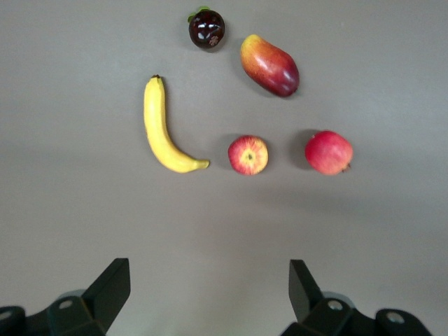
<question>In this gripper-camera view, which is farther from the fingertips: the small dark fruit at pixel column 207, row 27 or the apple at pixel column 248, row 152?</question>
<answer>small dark fruit</answer>
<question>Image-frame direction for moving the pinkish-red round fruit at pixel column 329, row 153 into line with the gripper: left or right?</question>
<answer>left</answer>
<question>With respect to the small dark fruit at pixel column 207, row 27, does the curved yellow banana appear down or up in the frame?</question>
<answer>down</answer>
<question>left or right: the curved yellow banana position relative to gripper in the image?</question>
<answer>left</answer>
